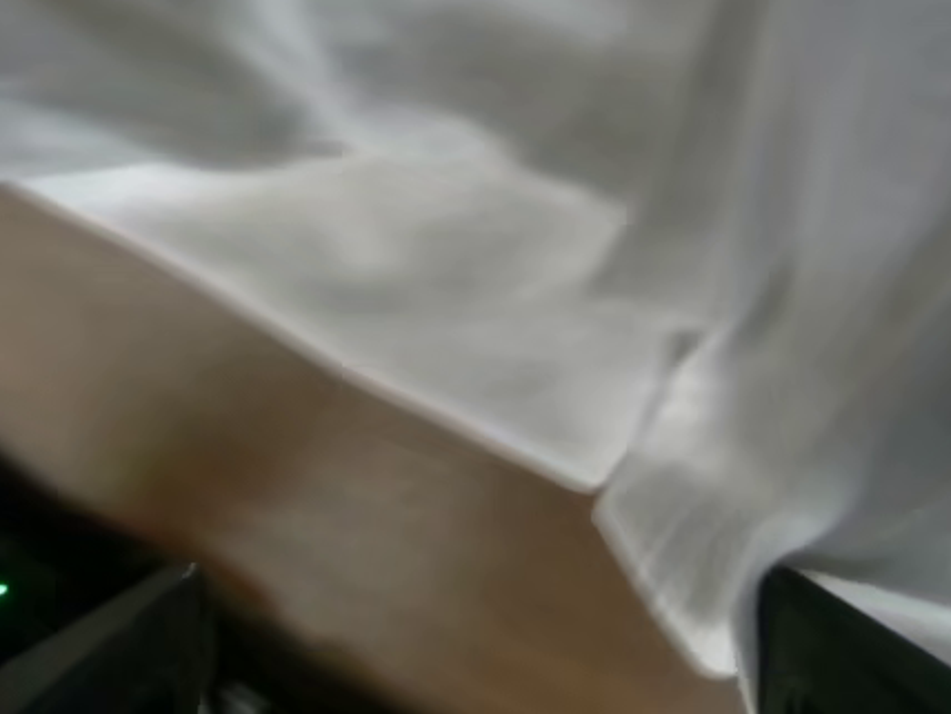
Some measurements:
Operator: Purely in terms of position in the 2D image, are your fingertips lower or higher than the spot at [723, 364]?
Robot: lower
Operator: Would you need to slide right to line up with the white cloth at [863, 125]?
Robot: yep
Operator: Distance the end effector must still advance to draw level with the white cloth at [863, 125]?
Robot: around 1.9 centimetres
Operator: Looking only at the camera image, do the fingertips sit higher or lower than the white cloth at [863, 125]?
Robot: lower
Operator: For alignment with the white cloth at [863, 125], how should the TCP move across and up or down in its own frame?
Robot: right by 4.7 centimetres, up by 5.8 centimetres
